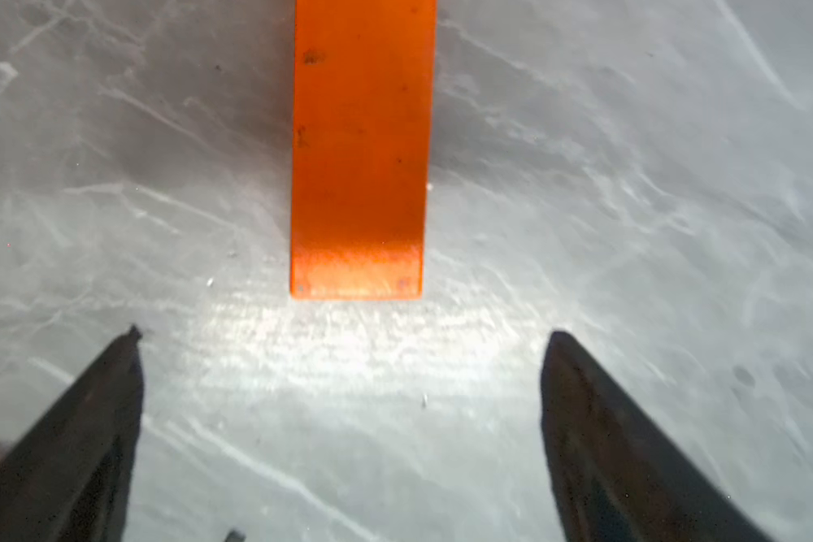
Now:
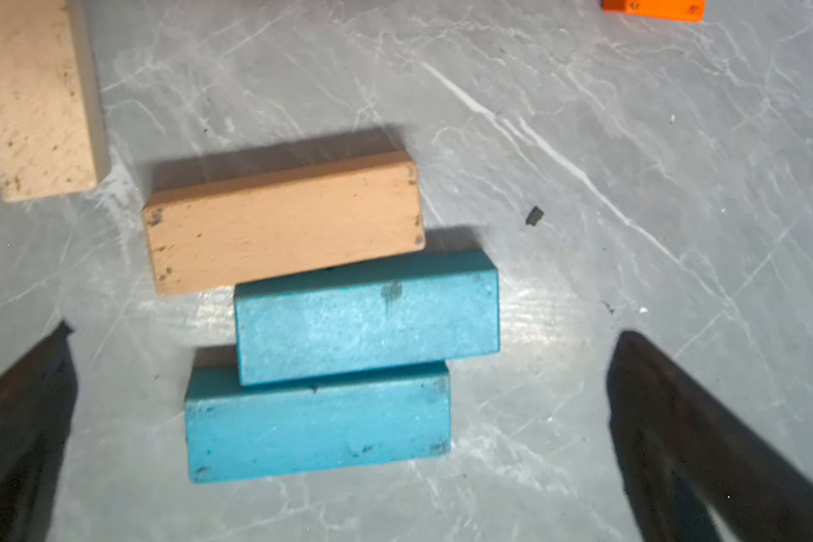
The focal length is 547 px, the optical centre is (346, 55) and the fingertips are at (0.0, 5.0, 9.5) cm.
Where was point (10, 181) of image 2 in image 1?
out of view
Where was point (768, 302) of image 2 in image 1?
out of view
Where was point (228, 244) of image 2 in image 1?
out of view
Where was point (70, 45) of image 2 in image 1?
out of view
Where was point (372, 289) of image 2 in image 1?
out of view
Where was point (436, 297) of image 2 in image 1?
out of view
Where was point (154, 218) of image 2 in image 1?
out of view
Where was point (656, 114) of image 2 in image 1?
[400, 397]
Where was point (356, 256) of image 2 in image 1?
out of view
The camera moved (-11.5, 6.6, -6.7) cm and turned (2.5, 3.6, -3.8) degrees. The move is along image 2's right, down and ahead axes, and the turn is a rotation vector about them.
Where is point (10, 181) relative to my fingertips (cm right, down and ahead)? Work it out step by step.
In image 1: out of view, so can't triangulate
Estimated depth ≈ 16.7 cm
Right of the camera ≈ -10.3 cm
Down from the camera ≈ 3.6 cm
From the fingertips = (right, down, depth) - fingertips = (-10.3, 3.6, 16.7) - (0.0, 5.0, 9.5) = (-10.3, -1.4, 7.2) cm
Would closing now pinch that exact spot? no
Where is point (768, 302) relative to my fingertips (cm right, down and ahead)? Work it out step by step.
In image 1: out of view, so can't triangulate
Estimated depth ≈ 21.4 cm
Right of the camera ≈ 16.6 cm
Down from the camera ≈ 9.1 cm
From the fingertips = (right, down, depth) - fingertips = (16.6, 9.1, 21.4) - (0.0, 5.0, 9.5) = (16.6, 4.1, 11.9) cm
Would closing now pinch that exact spot? no
